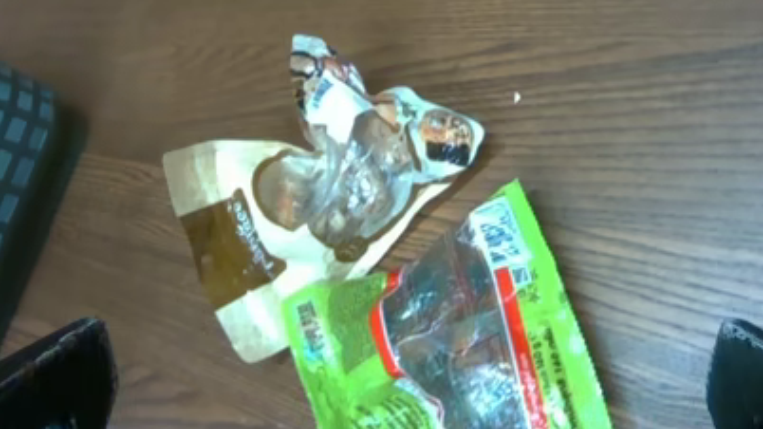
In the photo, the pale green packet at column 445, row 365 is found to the right of the gripper.
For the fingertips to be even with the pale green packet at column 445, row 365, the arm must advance 17.2 cm.
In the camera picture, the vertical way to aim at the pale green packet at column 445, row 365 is down.
